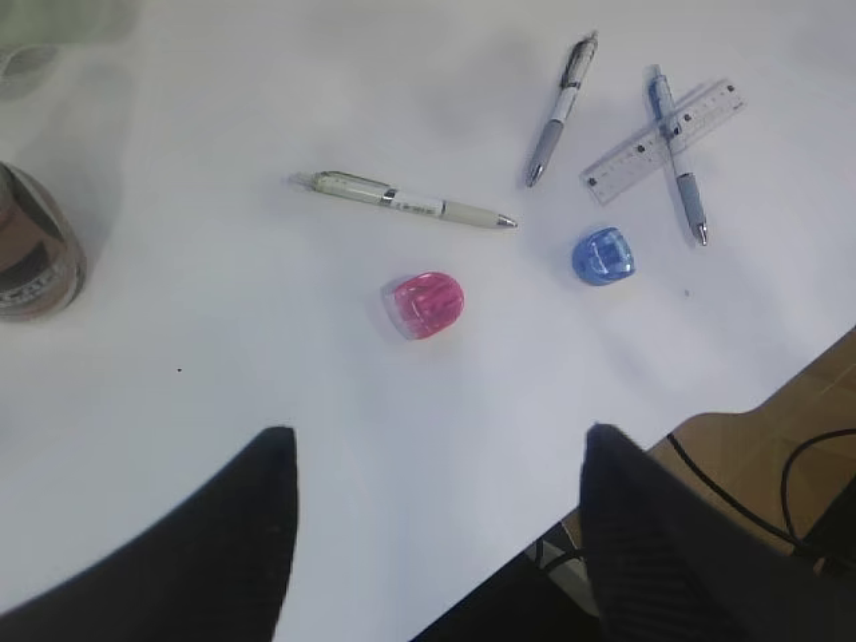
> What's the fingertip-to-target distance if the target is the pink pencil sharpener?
28.3 centimeters
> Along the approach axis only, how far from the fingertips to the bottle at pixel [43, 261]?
17.1 centimeters
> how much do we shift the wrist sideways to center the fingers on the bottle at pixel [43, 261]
left by 17.0 centimeters
